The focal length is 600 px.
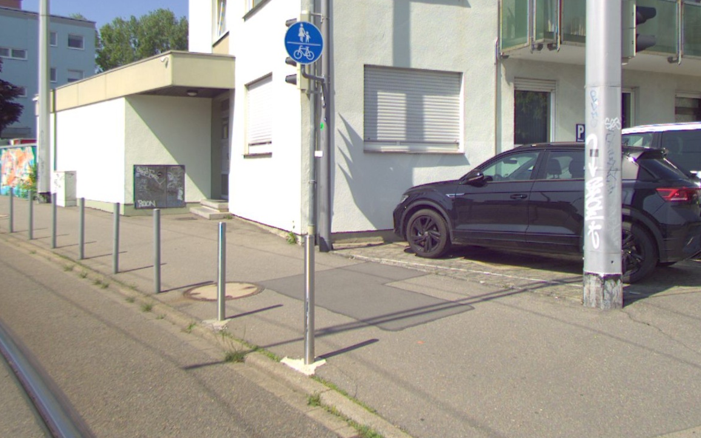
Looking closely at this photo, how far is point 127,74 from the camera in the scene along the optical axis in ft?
46.5

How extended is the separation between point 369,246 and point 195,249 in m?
2.73

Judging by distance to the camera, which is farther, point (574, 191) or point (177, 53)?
point (177, 53)

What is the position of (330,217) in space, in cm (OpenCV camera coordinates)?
(-33, -2, 971)

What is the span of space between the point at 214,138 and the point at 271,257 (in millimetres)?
7683

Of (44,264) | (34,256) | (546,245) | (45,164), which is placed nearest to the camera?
(546,245)

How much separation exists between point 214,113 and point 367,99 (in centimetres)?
671

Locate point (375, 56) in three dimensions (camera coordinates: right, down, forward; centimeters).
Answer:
(41, -260, 987)

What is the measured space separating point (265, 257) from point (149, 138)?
7726 mm

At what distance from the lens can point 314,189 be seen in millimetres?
9425

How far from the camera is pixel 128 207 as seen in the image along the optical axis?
48.4ft

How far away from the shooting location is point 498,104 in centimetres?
1100

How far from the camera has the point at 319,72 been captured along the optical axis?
9158mm

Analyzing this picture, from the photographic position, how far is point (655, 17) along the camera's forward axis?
1077cm

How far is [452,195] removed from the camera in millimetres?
8146

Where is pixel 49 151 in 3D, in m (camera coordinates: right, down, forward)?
(-9.76, -2.10, 19.22)

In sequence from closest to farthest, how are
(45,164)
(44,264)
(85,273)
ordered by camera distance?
(85,273), (44,264), (45,164)

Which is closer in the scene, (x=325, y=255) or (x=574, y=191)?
(x=574, y=191)

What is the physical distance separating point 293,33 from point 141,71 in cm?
663

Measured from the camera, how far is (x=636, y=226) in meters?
6.72

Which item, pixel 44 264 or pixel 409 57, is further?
pixel 409 57

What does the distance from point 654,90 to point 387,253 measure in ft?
25.2

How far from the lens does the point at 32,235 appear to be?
466 inches
